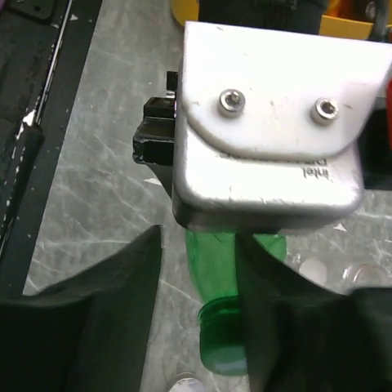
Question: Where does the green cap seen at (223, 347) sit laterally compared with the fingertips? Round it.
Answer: right: 1 cm

